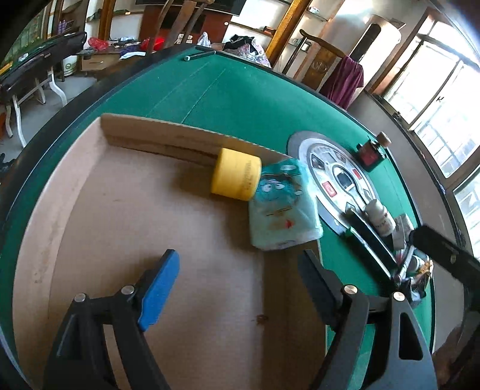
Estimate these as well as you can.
> what's the real distance the yellow tape roll @ x=237, y=171 to the cardboard box @ x=127, y=195
Use a full sentence.
Measured point to point, the yellow tape roll @ x=237, y=171 and the cardboard box @ x=127, y=195 are 9.3 centimetres apart.
> Depth estimate for the cardboard box @ x=127, y=195, please. Use a full sentence.
From the viewpoint of this photo, the cardboard box @ x=127, y=195 is 13.3 centimetres away.
> will need to grip the yellow tape roll, how wide is it
Use a full sentence.
The physical width of the yellow tape roll comes out to 3.5 centimetres.
> what depth is the yellow tape roll at
Use a full sentence.
The depth of the yellow tape roll is 13.8 centimetres.
